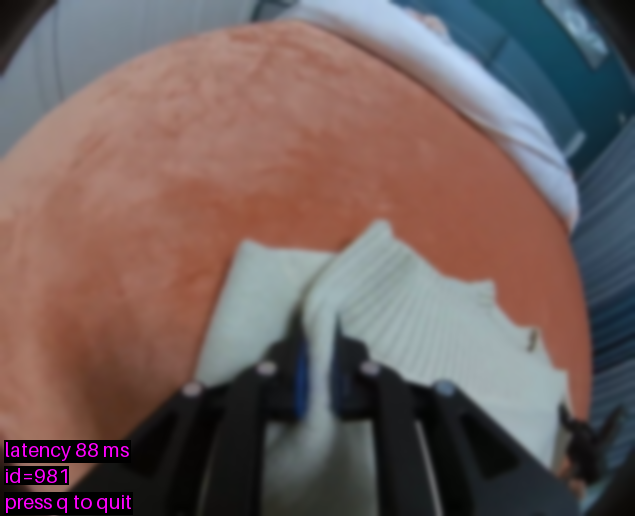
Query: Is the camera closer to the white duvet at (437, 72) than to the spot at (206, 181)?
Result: no
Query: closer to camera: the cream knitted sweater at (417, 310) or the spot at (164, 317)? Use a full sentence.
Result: Of the cream knitted sweater at (417, 310) and the spot at (164, 317), the lower depth value goes to the spot at (164, 317).
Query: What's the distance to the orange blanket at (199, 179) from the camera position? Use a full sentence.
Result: The range from the camera to the orange blanket at (199, 179) is 137mm.
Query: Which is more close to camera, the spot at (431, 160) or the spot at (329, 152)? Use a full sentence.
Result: The spot at (431, 160) and the spot at (329, 152) differ in depth, and the closer of them is the spot at (329, 152).
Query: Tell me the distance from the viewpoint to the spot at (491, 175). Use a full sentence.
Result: From the viewpoint of this photo, the spot at (491, 175) is 396mm away.
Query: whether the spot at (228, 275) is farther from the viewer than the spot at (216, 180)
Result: no
